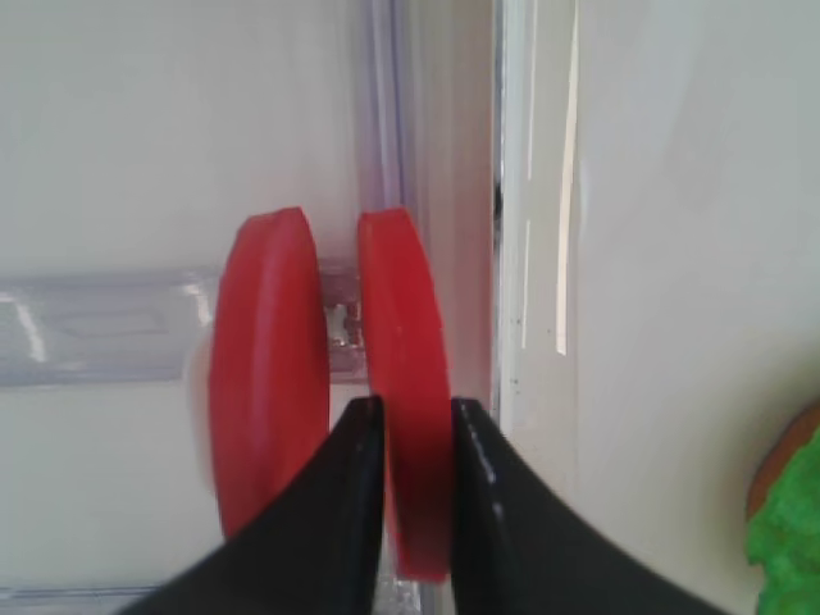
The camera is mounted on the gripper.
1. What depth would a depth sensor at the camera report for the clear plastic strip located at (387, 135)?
16.8 cm
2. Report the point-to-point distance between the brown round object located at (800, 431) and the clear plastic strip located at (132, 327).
19.9 cm
